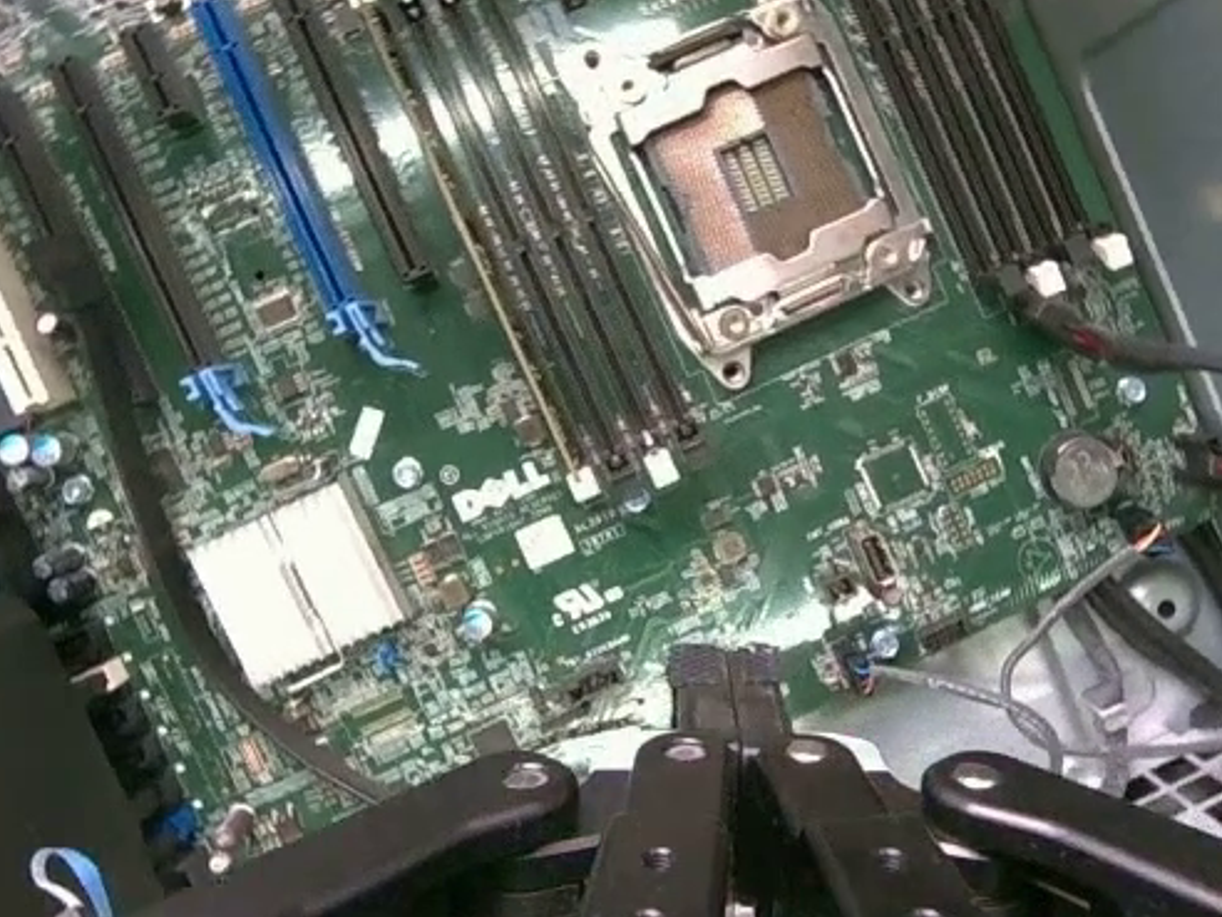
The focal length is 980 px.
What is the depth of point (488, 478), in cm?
27.1
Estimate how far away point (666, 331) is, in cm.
27.3
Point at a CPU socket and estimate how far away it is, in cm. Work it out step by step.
Location: (748, 165)
Endpoints: (691, 33), (816, 315)
Size in the image = √((816 - 691)² + (315 - 33)²) = 308 px
Actual size ≈ 8.5 cm
Distance = focal length × actual size / size in the image = 980 × 8.5 / 308 = 27.0 cm
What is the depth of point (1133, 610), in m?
0.293
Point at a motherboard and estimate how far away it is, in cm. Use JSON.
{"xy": [550, 170], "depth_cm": 27.0}
